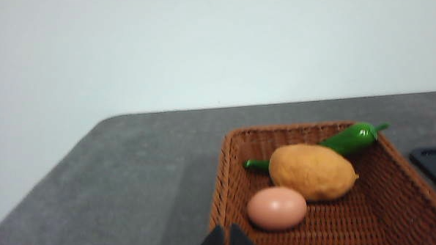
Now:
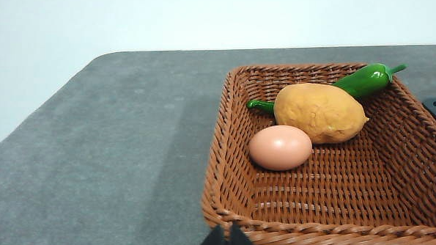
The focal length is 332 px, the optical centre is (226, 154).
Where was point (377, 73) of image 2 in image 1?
[363, 132]
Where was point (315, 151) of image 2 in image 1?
[311, 208]
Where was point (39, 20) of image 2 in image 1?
[46, 89]
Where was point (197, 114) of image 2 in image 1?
[197, 174]
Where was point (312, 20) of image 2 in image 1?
[301, 78]
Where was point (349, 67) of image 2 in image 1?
[337, 126]
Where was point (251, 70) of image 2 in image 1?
[246, 132]
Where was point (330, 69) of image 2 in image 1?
[320, 128]
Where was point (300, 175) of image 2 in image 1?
[297, 234]
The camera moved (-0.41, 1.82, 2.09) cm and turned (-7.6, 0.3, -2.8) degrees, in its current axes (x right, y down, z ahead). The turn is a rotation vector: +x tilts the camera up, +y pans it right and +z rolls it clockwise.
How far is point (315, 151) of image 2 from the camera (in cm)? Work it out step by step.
Match in image 1: (311, 208)
Lens distortion: small
Corrected for the turn = (311, 208) rotated by (7.6, -0.3, 2.8) degrees = (306, 167)
Shift in y = 167 - 151 = 16 px
Pixels from centre = 167 - 154 = 13 px
Depth = (focal length * move down - pixels from centre * move ahead) / shift = (332 * 1.82 - 13 * 2.09) / 16 = (604.24 - 27.17) / 16 = 577.07 / 16 = 36.1 cm
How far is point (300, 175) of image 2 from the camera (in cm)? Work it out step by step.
Match in image 1: (297, 234)
Lens distortion: small
Corrected for the turn = (297, 234) rotated by (7.6, -0.3, 2.8) degrees = (291, 192)
Shift in y = 192 - 175 = 17 px
Pixels from centre = 192 - 154 = 38 px
Depth = (focal length * move down - pixels from centre * move ahead) / shift = (332 * 1.82 - 38 * 2.09) / 17 = (604.24 - 79.42) / 17 = 524.82 / 17 = 30.9 cm
